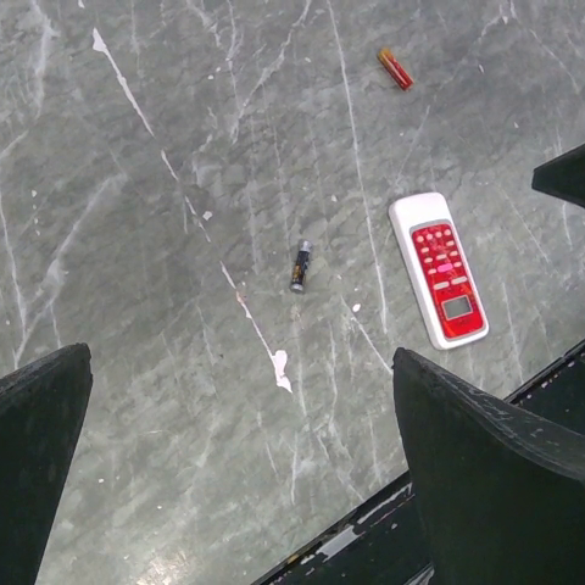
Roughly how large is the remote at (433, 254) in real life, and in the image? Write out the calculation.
Real size ≈ 13.3 cm
Edges: (414, 195), (463, 343)
Size in the image = √((463 - 414)² + (343 - 195)²) = 156 px
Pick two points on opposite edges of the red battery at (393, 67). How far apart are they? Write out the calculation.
Real size ≈ 4.4 cm
Edges: (380, 50), (409, 88)
Size in the image = √((409 - 380)² + (88 - 50)²) = 48 px
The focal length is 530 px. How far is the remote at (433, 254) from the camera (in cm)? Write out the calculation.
Distance = focal length · real size / size in the image = 530 · 13.3 / 156 = 45.2 cm
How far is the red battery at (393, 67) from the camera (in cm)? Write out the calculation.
Distance = focal length · real size / size in the image = 530 · 4.4 / 48 = 48.6 cm
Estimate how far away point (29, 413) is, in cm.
11.0
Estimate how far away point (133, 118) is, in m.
0.413
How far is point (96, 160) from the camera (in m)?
0.399
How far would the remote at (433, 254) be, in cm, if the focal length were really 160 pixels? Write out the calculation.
Distance = focal length · real size / size in the image = 160 · 13.3 / 156 = 13.6 cm
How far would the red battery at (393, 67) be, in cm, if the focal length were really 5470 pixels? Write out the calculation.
Distance = focal length · real size / size in the image = 5470 · 4.4 / 48 = 501.4 cm
